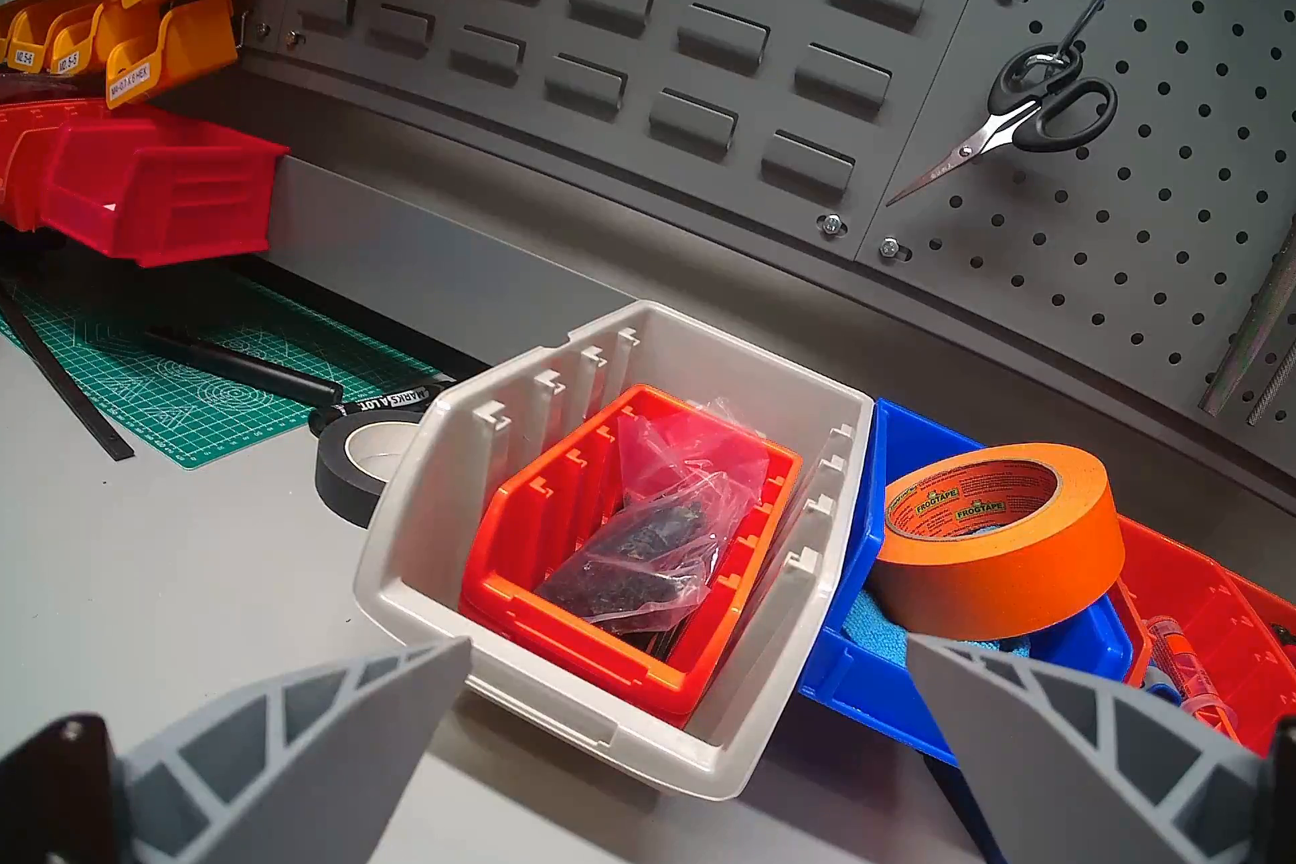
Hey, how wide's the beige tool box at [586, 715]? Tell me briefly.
Looks like 5.9in.

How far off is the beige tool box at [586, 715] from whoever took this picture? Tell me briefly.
8.3in, roughly.

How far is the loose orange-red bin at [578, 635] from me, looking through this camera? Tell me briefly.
Somewhere near 9.5in.

